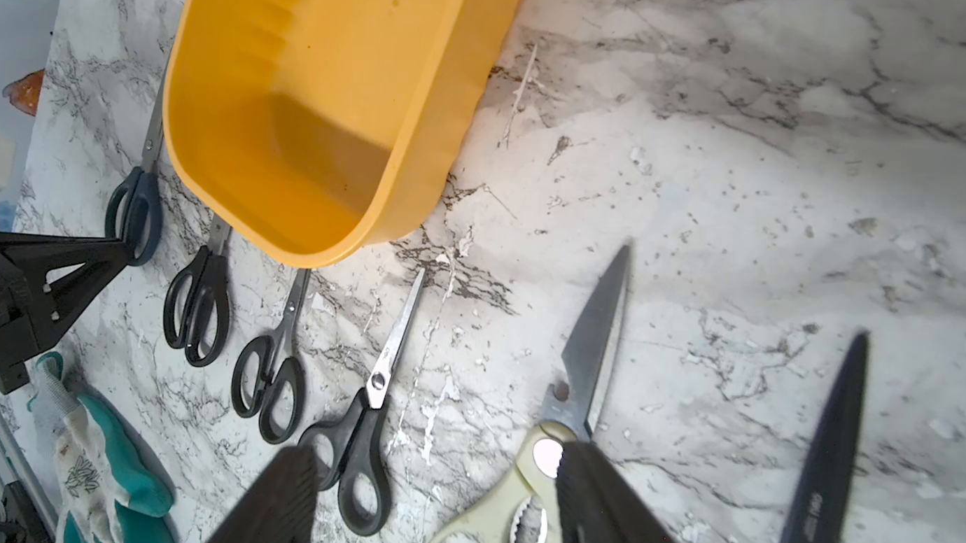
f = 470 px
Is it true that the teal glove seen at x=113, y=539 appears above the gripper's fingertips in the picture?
Nope

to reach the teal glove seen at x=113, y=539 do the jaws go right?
Nope

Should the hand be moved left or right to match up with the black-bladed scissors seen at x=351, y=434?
Left

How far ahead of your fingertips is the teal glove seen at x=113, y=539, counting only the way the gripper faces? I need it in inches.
5.5 in

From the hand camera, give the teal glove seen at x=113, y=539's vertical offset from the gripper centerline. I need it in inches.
Down 10.4 in

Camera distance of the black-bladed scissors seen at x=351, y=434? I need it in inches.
10.0 in

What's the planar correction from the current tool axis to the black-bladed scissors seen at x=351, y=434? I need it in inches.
Left 1.5 in, down 5.0 in

